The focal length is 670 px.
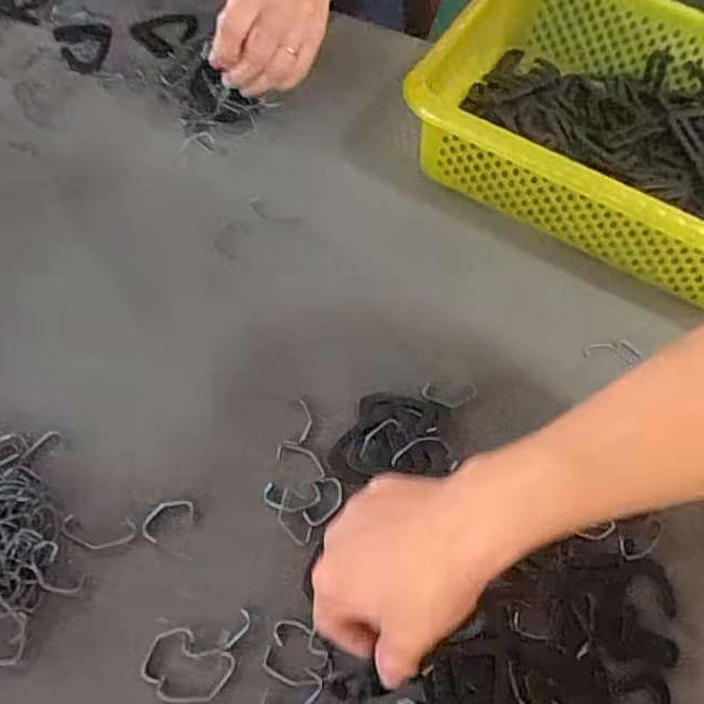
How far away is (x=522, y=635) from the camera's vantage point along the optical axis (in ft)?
1.287

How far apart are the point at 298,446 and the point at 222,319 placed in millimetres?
113

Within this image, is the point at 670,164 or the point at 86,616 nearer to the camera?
the point at 86,616

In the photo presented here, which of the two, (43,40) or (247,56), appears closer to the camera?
(247,56)

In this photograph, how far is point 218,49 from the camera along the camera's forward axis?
46.6 centimetres

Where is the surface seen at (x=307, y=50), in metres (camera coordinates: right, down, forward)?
(-0.032, -0.218, 0.489)

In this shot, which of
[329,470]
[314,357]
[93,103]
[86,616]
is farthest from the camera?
[93,103]

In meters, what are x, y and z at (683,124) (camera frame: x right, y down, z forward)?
(0.293, -0.201, 0.594)

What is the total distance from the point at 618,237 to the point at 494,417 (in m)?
0.175

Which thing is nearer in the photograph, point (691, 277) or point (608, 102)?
point (691, 277)

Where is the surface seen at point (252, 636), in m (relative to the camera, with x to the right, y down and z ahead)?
(-0.056, 0.162, 0.379)

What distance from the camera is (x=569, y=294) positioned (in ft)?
1.724

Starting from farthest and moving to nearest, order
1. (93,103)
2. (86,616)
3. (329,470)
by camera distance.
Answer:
(93,103) → (329,470) → (86,616)

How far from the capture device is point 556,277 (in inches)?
20.92

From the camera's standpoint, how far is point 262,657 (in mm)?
374

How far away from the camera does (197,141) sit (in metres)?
0.551

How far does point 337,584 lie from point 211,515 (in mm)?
134

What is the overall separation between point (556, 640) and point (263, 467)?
0.674ft

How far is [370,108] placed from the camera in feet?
1.931

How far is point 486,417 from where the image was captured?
0.463 metres

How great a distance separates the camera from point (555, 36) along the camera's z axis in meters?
0.642

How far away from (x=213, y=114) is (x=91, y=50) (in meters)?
0.128

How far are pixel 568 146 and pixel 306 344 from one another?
29.2 cm
